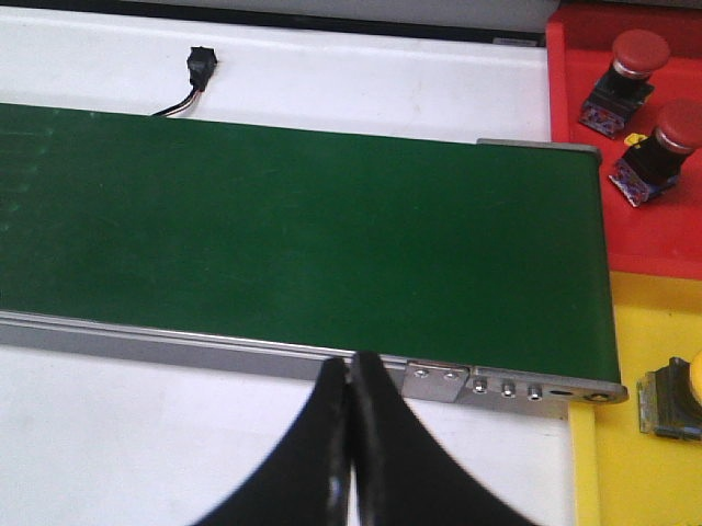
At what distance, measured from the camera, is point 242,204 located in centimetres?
33.7

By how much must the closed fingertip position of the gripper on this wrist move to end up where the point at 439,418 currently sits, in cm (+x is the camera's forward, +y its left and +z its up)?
(22.4, -5.5, -7.4)

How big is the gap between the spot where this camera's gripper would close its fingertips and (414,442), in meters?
0.039

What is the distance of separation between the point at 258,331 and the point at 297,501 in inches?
9.36

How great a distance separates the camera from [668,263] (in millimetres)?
351

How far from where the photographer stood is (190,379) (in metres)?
0.357

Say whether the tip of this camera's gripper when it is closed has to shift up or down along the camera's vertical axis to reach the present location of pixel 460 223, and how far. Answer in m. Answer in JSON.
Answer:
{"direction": "up", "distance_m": 0.048}

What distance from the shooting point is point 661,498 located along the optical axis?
314 millimetres

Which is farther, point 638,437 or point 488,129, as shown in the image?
point 488,129

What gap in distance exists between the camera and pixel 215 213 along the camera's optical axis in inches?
13.15

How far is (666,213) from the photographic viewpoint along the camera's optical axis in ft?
1.321

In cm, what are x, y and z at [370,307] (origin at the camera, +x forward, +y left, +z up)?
(30.3, -1.3, -3.2)

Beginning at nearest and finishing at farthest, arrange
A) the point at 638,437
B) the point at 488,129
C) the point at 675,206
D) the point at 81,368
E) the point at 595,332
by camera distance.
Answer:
1. the point at 595,332
2. the point at 638,437
3. the point at 81,368
4. the point at 675,206
5. the point at 488,129

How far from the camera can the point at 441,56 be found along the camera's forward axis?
0.490 meters

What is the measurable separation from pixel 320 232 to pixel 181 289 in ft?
0.286

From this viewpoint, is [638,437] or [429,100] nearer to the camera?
[638,437]

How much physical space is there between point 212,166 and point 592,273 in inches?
9.47

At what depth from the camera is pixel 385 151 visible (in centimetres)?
35.2

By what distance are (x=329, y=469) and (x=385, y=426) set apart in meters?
0.013

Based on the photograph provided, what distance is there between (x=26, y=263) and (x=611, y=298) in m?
0.337

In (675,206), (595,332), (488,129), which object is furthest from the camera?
(488,129)

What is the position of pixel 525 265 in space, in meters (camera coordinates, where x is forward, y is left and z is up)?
(0.312, -0.103, -0.009)

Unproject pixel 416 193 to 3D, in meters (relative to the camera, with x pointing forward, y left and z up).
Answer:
(0.337, -0.043, 0.036)

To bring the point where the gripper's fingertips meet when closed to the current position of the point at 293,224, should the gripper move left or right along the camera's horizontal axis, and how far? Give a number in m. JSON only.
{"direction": "left", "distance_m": 0.036}

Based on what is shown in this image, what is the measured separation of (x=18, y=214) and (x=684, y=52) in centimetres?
53.5

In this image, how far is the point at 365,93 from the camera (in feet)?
1.546

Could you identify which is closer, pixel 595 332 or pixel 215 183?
pixel 595 332
